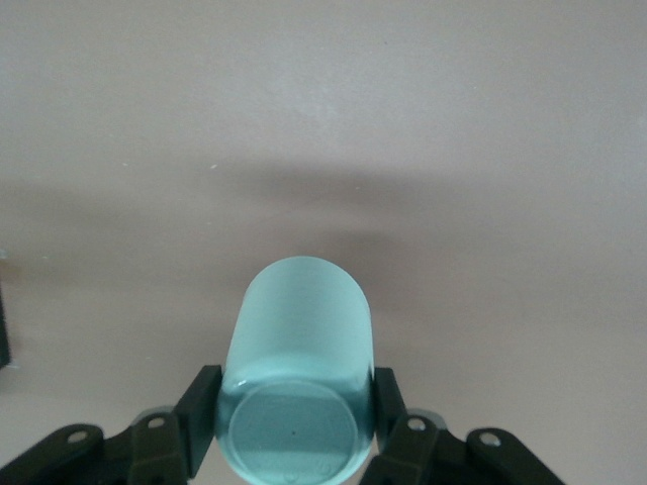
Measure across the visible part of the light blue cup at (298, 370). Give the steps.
Real span ≈ 5.3 cm
Opposite edges: (225, 370), (372, 370)
Apparent span = 372 - 225 = 147 px
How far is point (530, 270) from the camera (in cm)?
40.6
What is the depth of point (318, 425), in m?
0.129
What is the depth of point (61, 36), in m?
0.352
